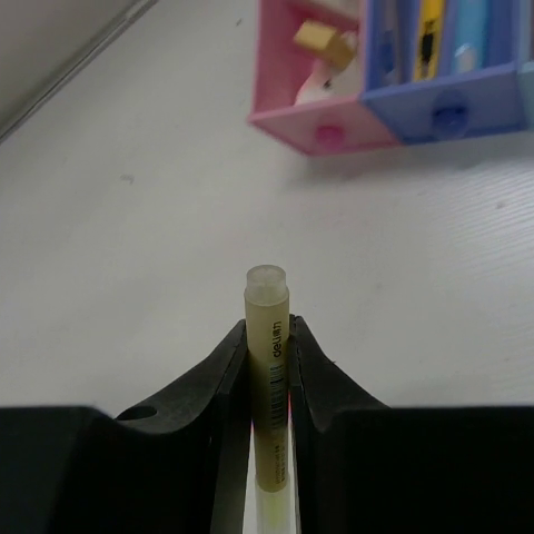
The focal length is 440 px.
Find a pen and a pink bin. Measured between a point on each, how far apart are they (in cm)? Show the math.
Pen: pixel (472, 16), depth ~ 25.8 cm
Pink bin: pixel (338, 125), depth ~ 26.4 cm
Offset across the image ~ 10.2 cm
Depth offset = 26.4 - 25.8 = 0.6 cm
Total distance = sqrt(offset across the image**2 + depth offset**2) = sqrt(10.2**2 + 0.6**2) = 10.2 cm
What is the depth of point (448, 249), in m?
0.27
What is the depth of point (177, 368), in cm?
38.0
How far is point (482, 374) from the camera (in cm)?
25.2
